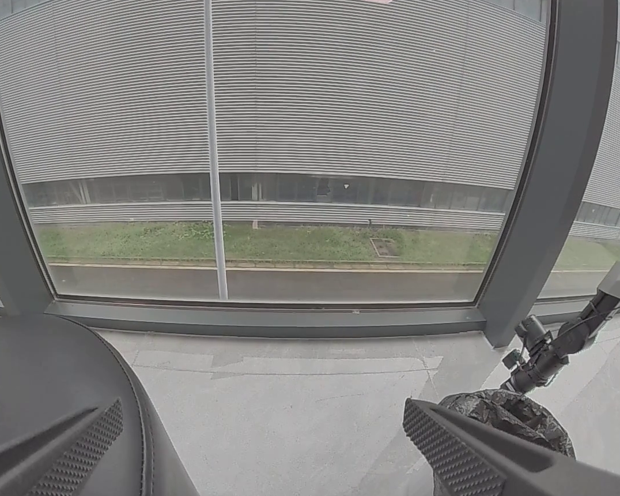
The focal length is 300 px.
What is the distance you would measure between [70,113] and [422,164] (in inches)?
31.68

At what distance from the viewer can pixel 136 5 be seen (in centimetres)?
41.8

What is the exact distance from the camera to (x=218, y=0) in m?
0.449

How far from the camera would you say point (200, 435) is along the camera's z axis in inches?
20.59

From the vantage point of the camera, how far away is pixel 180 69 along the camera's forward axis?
501 millimetres

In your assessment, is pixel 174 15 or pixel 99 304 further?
pixel 99 304

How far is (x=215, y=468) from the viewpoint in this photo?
1.547 feet

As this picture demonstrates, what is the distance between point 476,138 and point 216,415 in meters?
0.864

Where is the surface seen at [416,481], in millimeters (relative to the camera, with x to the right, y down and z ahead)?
(230, 459, 494)

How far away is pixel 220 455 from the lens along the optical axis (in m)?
0.496

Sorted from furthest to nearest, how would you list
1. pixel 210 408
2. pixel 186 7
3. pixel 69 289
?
pixel 69 289 > pixel 210 408 > pixel 186 7

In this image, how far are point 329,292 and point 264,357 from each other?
0.252 m

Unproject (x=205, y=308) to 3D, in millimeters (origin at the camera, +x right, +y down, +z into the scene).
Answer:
(-290, 172, 794)

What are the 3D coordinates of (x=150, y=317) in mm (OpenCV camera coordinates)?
(-435, 194, 736)

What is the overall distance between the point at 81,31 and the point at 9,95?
24.3 cm

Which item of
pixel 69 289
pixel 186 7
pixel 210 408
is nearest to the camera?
pixel 186 7

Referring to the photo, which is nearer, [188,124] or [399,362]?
[188,124]

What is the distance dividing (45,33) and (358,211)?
820 mm

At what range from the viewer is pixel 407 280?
84.2 centimetres

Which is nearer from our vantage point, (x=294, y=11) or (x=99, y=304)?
(x=294, y=11)

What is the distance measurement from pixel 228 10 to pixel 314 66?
0.200 metres

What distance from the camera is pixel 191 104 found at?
0.540 m

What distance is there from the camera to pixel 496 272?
829 mm
